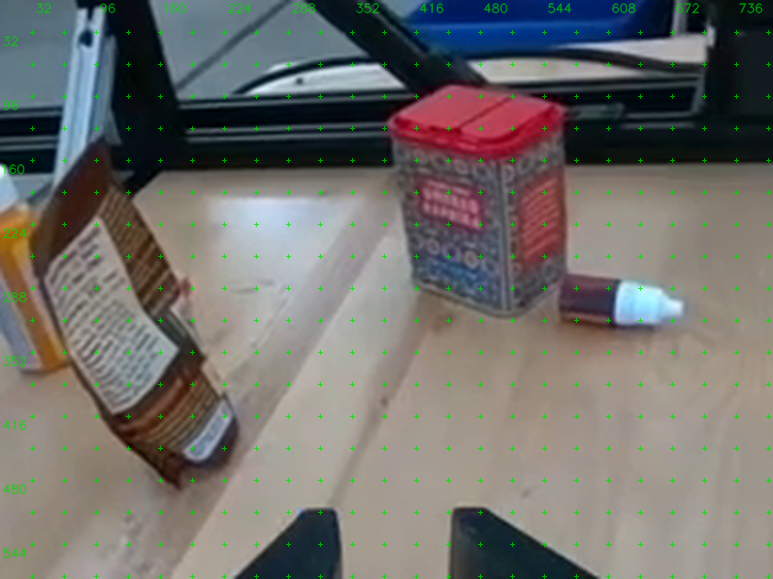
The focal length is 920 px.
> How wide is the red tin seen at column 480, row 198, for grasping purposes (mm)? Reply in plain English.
roughly 69 mm
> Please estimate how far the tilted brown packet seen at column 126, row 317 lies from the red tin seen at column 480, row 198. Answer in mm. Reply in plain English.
Roughly 153 mm.
